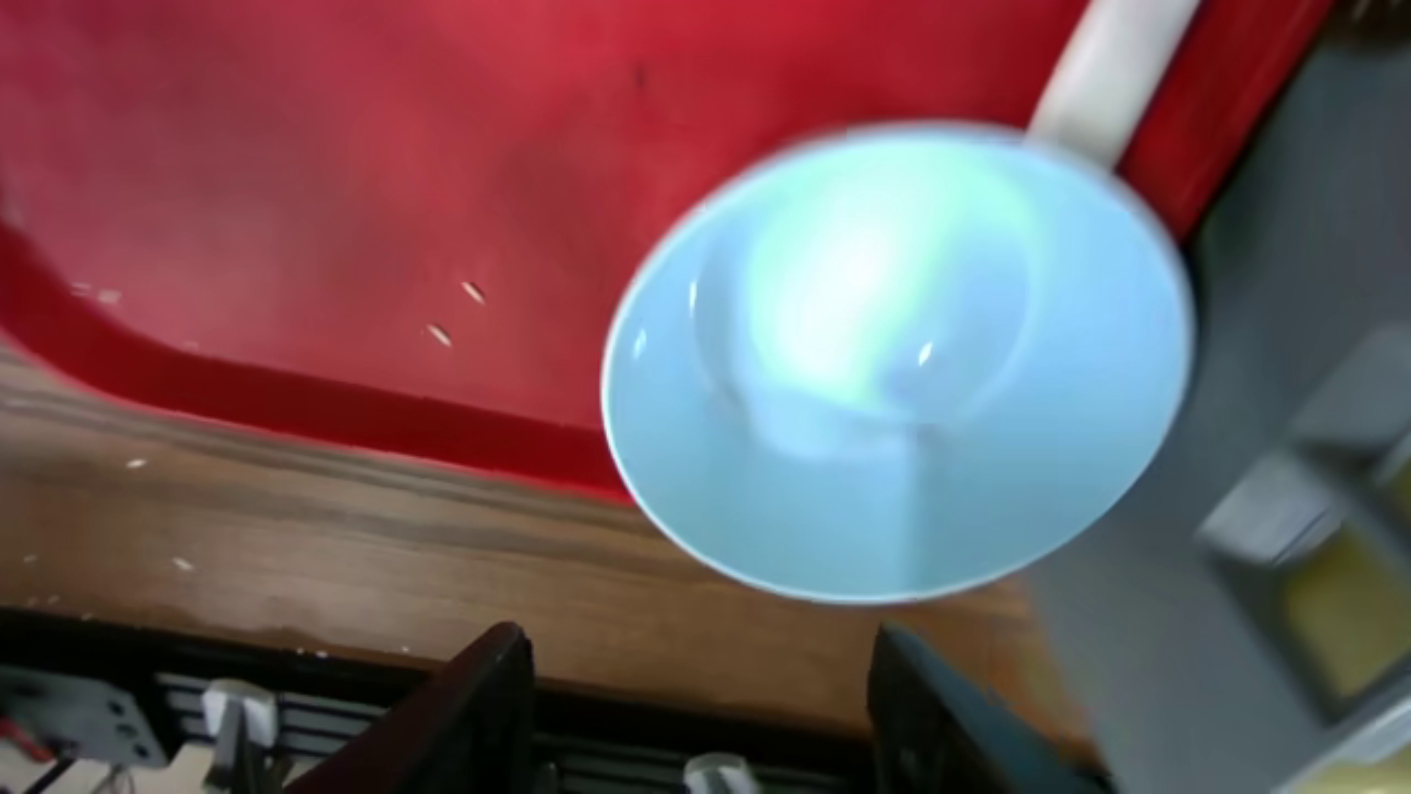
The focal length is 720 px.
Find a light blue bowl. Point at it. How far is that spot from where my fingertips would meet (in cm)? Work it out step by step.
Where the fingertips would meet: pixel (697, 657), depth ≈ 9.5 cm
Light blue bowl: pixel (905, 362), depth ≈ 19.3 cm
Ahead = object depth - fingertip depth = 19.3 - 9.5 = 9.8 cm
Right of the fingertips ≈ 5.6 cm
Down from the fingertips ≈ -4.4 cm
Total distance = sqrt(ahead^2 + right^2 + down^2) = sqrt(9.8^2 + 5.6^2 + (-4.4)^2) = 12.1 cm
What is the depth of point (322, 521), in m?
0.254
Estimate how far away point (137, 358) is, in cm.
20.8
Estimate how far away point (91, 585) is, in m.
0.285
